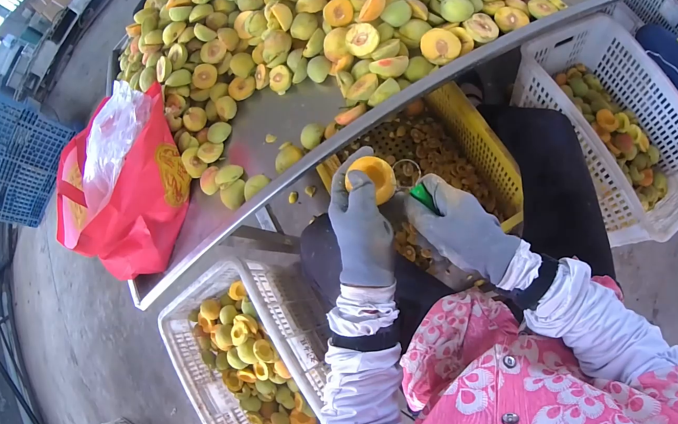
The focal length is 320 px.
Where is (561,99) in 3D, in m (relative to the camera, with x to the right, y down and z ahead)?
(0.454, -0.252, 0.532)

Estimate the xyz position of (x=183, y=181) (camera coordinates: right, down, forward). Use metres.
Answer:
(-0.307, -0.064, 0.580)

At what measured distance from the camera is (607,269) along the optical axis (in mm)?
392

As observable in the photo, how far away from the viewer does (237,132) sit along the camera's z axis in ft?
2.11

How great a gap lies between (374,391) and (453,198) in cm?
22.4

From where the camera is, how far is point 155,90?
1.742 ft

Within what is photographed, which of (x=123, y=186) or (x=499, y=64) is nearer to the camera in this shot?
(x=123, y=186)

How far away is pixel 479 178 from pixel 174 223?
755 millimetres

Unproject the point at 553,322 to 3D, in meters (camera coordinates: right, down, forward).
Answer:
(0.213, 0.110, 0.256)

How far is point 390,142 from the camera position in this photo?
36.33 inches

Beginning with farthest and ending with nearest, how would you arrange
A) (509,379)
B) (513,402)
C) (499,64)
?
(499,64) > (509,379) > (513,402)

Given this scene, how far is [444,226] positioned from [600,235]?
1.062ft

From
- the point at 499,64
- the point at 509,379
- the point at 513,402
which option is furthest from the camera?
the point at 499,64

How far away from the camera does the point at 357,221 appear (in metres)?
0.33

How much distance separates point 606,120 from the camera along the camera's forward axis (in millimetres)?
596

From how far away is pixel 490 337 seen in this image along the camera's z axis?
0.36m

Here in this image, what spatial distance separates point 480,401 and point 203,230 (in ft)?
1.88

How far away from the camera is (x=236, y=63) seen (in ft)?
2.06

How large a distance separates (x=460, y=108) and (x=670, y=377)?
619 mm

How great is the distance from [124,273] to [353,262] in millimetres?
552

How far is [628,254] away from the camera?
0.65 meters
